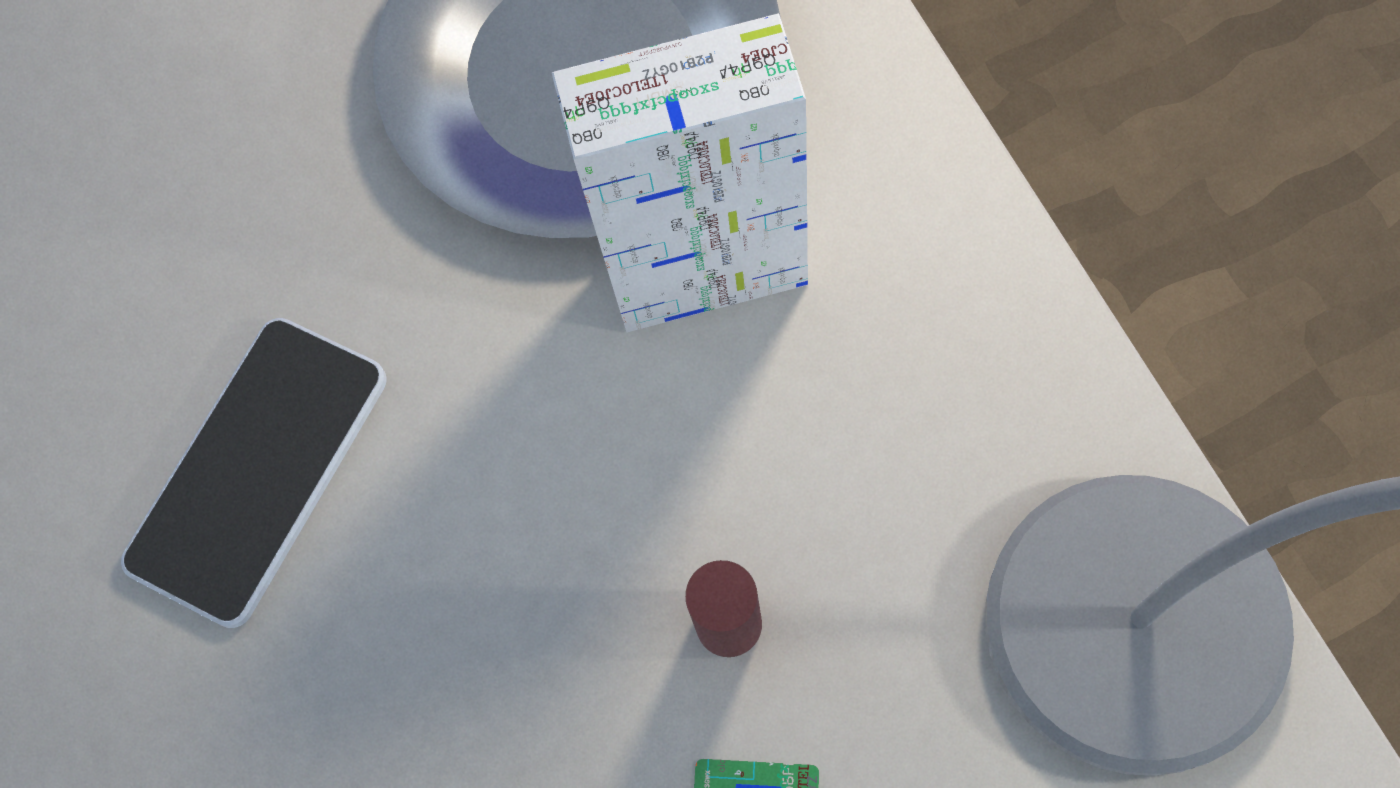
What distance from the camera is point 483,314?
782 millimetres

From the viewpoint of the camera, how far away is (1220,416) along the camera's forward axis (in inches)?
59.90

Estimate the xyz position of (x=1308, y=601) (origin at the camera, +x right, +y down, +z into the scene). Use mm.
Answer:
(551, 188, 1460)

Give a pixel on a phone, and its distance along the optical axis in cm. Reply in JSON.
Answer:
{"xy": [254, 472], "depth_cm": 75.5}

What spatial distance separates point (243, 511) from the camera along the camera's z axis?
74.9 centimetres

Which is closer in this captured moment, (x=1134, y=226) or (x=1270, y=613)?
(x=1270, y=613)

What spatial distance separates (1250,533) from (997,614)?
17.6 cm

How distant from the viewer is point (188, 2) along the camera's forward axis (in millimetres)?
851

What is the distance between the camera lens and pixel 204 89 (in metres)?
0.833

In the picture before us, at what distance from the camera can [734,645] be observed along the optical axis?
694 millimetres

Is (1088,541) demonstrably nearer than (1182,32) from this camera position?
Yes

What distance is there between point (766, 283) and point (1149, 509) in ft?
0.663

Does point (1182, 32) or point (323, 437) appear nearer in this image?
point (323, 437)

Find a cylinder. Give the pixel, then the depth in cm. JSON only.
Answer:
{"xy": [724, 608], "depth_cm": 66.4}

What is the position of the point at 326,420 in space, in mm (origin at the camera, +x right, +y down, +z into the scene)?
(-176, 13, 761)

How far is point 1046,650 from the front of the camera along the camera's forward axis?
0.693 meters

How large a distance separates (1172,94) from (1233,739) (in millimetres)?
1086

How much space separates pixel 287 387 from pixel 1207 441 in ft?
3.303

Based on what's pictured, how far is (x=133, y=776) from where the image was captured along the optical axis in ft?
2.363
